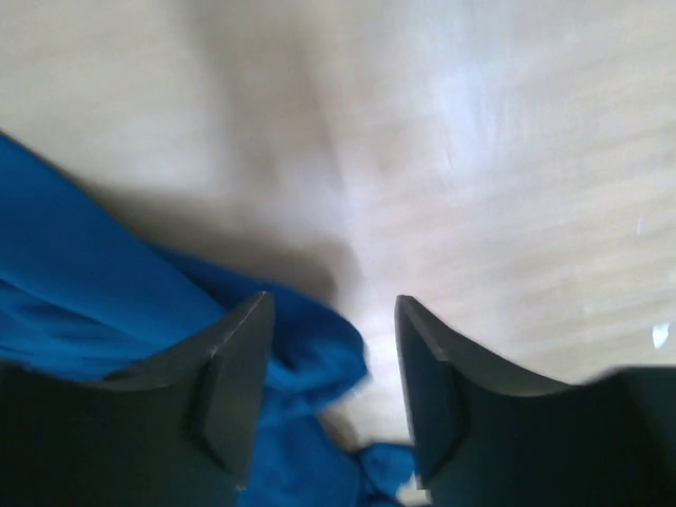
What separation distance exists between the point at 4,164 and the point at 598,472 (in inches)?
8.48

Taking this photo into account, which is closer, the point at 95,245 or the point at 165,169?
the point at 95,245

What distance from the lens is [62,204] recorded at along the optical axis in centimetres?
16.5

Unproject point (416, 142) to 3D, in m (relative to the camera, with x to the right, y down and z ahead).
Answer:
(0.034, -0.049, 0.184)

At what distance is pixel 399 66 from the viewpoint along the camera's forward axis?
167mm

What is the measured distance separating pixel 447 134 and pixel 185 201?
0.125m

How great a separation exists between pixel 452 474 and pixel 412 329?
4.3cm

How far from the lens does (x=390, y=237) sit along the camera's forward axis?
8.30 inches

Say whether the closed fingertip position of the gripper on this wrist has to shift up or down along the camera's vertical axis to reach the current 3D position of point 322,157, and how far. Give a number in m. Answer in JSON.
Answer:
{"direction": "up", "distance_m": 0.061}

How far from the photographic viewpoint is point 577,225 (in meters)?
0.210

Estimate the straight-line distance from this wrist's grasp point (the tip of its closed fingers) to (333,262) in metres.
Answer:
0.070

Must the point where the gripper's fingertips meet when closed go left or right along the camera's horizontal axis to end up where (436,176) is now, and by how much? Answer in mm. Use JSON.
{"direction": "right", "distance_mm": 48}

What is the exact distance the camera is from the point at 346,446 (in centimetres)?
30.9

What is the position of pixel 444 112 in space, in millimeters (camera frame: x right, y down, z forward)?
(45, -60, 177)

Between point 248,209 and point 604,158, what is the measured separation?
0.556ft

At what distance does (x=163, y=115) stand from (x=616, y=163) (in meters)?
0.206

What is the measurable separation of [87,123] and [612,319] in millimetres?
297

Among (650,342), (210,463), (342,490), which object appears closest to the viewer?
(210,463)

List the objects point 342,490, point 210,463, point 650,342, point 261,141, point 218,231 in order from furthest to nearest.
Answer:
point 342,490 → point 650,342 → point 218,231 → point 261,141 → point 210,463

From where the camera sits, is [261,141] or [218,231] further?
[218,231]

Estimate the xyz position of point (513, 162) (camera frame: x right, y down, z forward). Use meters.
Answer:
(0.081, -0.042, 0.191)

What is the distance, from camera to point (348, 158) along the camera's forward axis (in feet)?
0.616

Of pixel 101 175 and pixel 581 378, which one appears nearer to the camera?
pixel 101 175

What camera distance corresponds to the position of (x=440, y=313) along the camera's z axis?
0.786ft

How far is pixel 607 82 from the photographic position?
17.3 cm

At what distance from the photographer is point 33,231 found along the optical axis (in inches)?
6.16

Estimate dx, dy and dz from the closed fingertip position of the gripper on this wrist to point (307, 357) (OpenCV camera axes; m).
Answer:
(-0.012, 0.029, 0.038)
